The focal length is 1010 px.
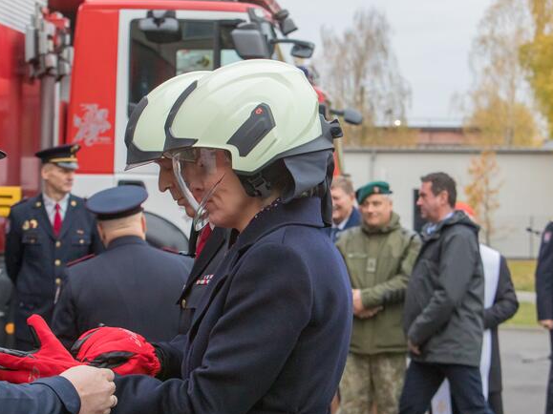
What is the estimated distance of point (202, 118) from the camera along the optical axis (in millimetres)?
2376

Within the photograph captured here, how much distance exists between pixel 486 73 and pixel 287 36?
37.5m

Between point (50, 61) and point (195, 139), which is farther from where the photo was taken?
point (50, 61)

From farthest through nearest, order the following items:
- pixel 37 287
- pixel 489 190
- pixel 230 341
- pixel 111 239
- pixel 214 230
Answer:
pixel 489 190
pixel 37 287
pixel 111 239
pixel 214 230
pixel 230 341

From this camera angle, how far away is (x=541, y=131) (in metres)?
43.2

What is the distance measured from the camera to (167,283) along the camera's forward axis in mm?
4466

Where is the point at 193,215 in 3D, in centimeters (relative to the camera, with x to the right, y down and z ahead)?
(-22, 2, 272)

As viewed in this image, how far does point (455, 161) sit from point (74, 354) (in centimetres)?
3551

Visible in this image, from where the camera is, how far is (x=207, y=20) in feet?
24.0

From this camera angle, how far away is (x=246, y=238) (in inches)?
97.5

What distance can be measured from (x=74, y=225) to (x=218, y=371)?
469cm

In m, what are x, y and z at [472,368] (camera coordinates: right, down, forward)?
(1.25, 1.04, 6.45)

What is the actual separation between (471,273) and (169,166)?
4140 mm

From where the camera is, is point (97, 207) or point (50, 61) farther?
point (50, 61)

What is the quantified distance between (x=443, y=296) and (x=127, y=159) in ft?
13.5

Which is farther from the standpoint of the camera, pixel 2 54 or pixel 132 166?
pixel 2 54

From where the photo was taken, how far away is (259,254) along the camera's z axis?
2.35m

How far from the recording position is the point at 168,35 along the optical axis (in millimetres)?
7359

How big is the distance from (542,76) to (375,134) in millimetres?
11984

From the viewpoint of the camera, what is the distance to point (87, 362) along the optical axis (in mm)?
2622

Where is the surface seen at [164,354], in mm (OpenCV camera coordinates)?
(-313, 414, 2822)

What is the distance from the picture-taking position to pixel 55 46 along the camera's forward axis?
24.3 feet

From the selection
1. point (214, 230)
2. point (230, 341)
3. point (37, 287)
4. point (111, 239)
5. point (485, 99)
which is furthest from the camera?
point (485, 99)
